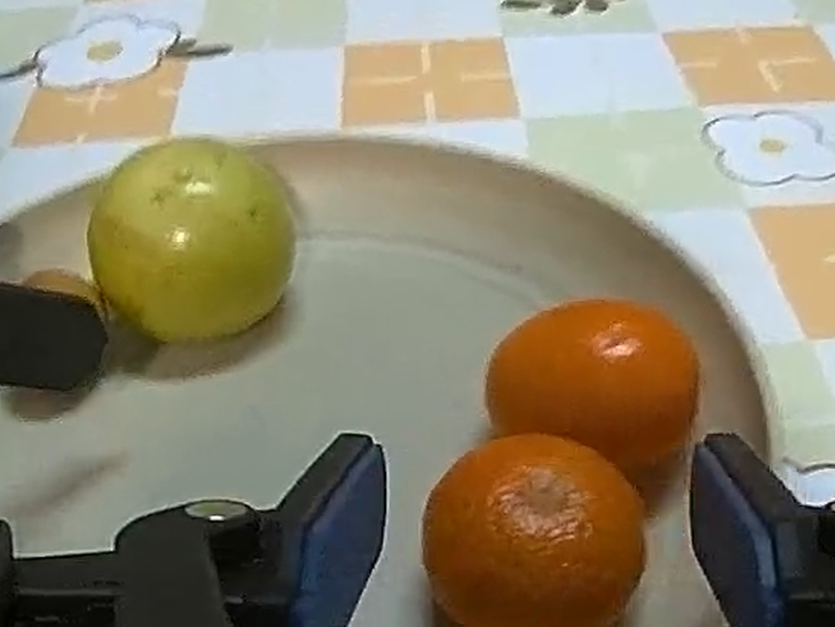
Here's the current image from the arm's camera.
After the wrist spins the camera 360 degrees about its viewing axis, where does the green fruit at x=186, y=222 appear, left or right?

left

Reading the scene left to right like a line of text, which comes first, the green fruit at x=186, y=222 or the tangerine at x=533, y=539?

the green fruit

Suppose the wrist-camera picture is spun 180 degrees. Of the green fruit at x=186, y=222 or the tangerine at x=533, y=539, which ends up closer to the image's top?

the tangerine

